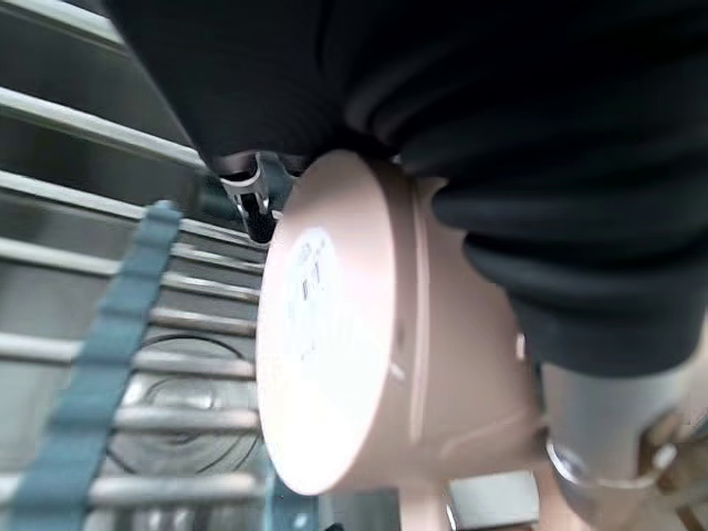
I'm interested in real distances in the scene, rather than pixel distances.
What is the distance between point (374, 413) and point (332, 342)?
5.2 cm

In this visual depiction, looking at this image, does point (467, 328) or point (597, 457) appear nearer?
point (597, 457)

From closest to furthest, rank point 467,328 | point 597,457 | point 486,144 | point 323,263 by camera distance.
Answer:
point 486,144, point 597,457, point 467,328, point 323,263

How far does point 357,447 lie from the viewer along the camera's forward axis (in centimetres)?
7.2

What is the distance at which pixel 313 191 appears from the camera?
0.132 metres

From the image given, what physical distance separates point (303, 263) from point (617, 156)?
0.105m

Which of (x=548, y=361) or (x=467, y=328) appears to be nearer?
(x=548, y=361)

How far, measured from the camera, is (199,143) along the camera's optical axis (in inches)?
3.91

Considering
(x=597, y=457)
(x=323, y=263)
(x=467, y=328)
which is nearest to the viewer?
(x=597, y=457)

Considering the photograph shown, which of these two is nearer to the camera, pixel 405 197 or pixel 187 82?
pixel 187 82

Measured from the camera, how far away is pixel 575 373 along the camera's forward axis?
7.1 cm

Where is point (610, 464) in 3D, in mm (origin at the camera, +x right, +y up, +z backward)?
(57, -41, -78)

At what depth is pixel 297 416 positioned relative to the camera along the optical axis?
9.5 centimetres

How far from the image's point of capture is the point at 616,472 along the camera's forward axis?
0.079m

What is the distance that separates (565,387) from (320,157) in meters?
0.088

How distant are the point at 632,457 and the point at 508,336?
39 mm

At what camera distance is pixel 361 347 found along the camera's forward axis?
0.348ft

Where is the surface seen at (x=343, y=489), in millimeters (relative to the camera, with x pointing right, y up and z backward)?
(-3, -47, -79)

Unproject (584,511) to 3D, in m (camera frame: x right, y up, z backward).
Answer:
(0.060, -0.060, -0.090)

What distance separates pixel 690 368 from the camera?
0.067m

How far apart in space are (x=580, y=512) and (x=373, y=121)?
111 millimetres

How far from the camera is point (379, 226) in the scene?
103 mm
